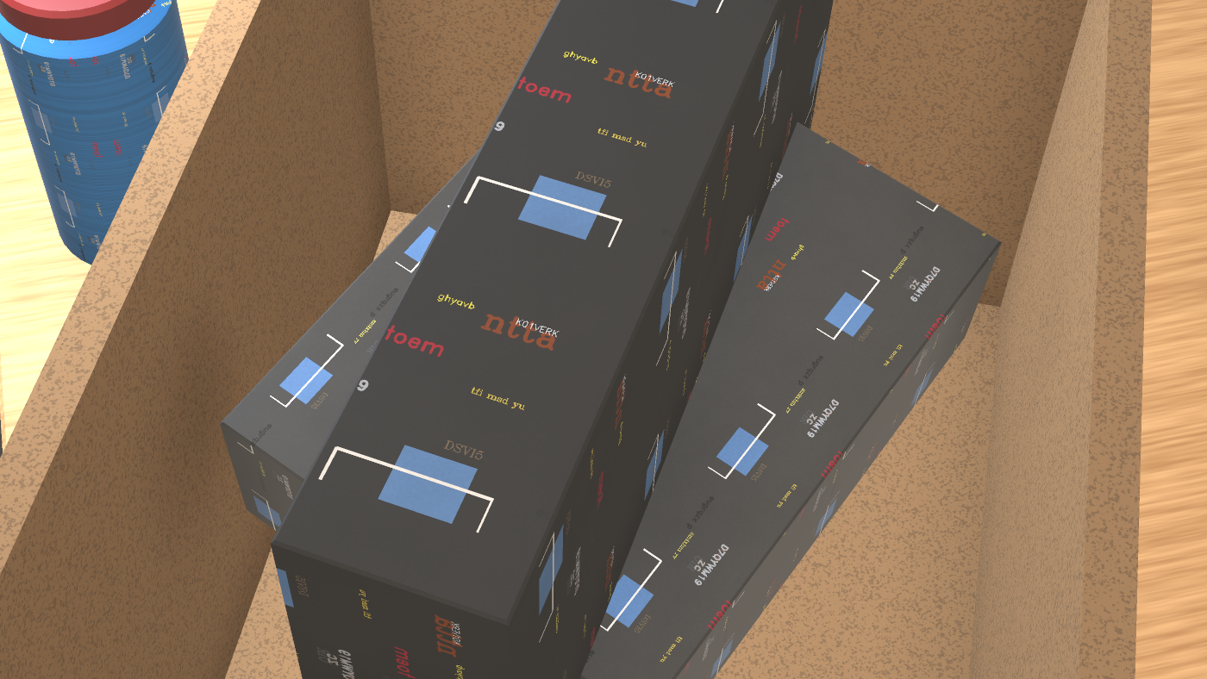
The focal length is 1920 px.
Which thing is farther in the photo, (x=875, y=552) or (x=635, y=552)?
(x=875, y=552)

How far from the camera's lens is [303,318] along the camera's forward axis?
0.743 metres

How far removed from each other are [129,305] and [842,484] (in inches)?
9.23

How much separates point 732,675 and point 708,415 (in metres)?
0.161

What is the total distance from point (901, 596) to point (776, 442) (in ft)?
0.576

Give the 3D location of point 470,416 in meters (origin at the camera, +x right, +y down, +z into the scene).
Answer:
(-0.031, 0.018, 0.448)

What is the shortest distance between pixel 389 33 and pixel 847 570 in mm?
282

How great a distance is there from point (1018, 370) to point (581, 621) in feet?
0.875

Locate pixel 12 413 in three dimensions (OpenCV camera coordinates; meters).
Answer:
(-0.244, 0.030, 0.792)

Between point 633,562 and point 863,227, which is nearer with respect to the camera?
point 633,562

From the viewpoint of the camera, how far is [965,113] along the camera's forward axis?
0.749 meters

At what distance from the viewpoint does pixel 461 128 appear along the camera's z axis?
0.811 metres

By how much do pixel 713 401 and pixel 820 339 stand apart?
0.136 feet

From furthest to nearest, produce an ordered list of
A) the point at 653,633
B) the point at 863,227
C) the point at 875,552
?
1. the point at 875,552
2. the point at 863,227
3. the point at 653,633

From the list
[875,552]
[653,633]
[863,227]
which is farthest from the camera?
[875,552]

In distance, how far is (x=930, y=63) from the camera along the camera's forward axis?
0.732 meters

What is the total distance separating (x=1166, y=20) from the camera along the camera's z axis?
95.2 centimetres

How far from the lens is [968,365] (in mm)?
812

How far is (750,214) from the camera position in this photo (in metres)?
0.607

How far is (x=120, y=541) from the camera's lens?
57.6 cm

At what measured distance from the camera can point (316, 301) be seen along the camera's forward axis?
2.488 feet

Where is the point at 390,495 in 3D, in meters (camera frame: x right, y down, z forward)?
(-0.048, 0.035, 0.435)
